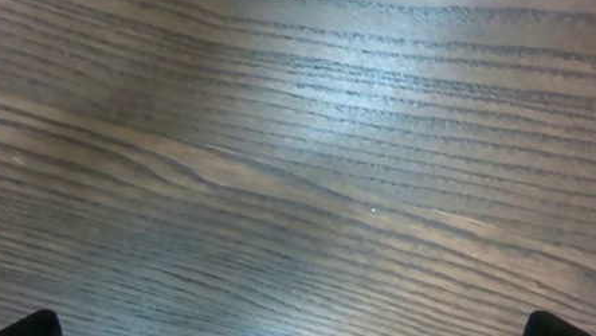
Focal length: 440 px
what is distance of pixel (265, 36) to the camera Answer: 17.1 centimeters
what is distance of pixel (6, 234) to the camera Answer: 17.4 centimeters
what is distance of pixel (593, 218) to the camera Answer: 20.1 centimeters
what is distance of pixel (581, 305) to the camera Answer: 21.0 centimeters
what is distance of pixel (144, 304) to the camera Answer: 18.6 centimeters
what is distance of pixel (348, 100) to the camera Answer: 17.9 centimeters
